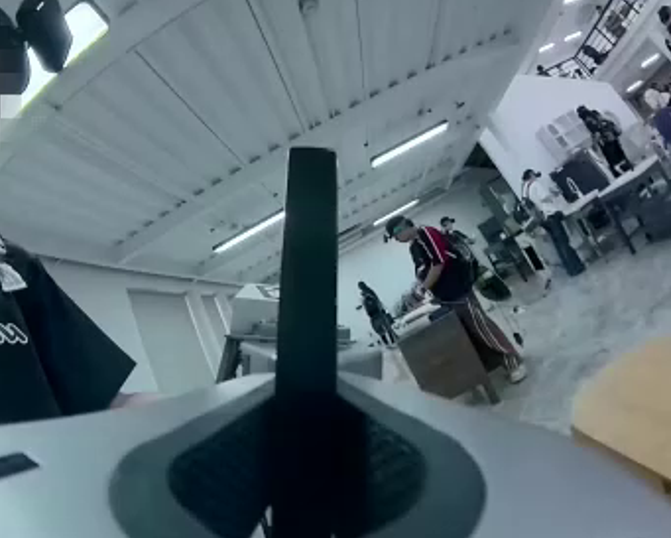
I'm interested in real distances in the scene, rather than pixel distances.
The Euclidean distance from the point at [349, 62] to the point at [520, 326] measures 10ft.
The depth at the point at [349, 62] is 7ft.
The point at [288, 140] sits 9ft from the camera.
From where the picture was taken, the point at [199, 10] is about 4ft away.
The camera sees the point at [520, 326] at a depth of 10ft.
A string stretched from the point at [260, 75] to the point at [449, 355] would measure 8ft.
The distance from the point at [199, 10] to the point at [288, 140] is 5ft.
